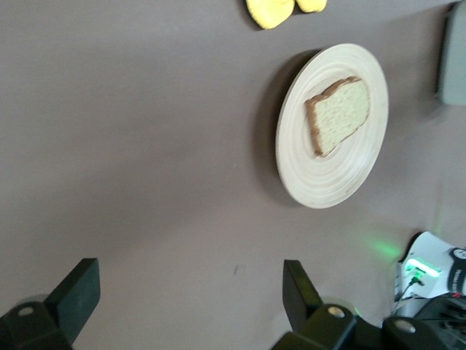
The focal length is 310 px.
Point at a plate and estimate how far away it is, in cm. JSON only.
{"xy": [319, 182], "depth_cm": 59.8}
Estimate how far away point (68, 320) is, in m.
0.12
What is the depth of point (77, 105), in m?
0.36
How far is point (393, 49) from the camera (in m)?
0.67
